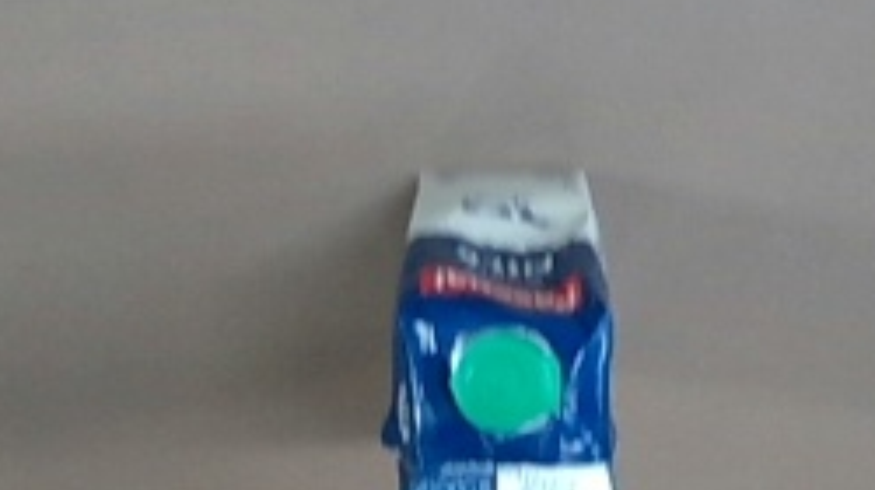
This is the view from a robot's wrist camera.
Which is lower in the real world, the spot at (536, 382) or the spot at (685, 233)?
It's the spot at (685, 233).
